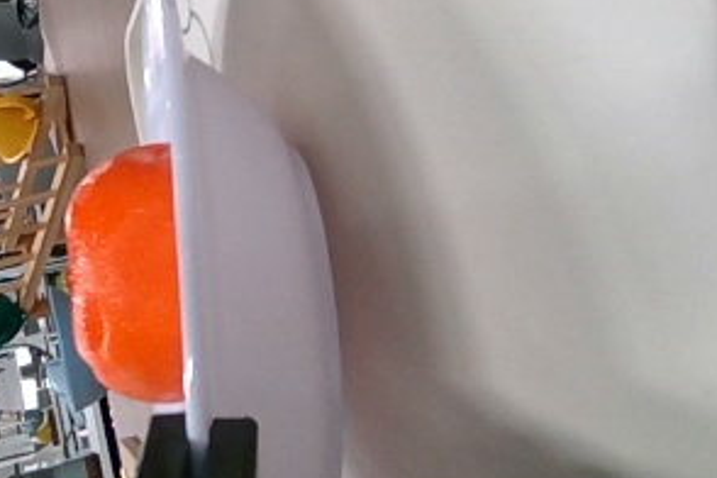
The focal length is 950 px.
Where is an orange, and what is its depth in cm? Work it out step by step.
Location: (130, 274)
Edge pixels: (116, 153), (129, 399)
Size in pixels = sqrt((129 - 116)^2 + (399 - 153)^2) = 246 px
Physical size: about 6.6 cm
Depth = focal length * physical size / size in pixels = 950 * 6.6 / 246 = 25.5 cm
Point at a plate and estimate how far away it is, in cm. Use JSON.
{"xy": [274, 264], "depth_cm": 18.8}
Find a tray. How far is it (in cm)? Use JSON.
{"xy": [506, 23], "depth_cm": 14.5}
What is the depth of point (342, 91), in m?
0.219
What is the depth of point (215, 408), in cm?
16.1
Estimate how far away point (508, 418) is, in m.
0.169
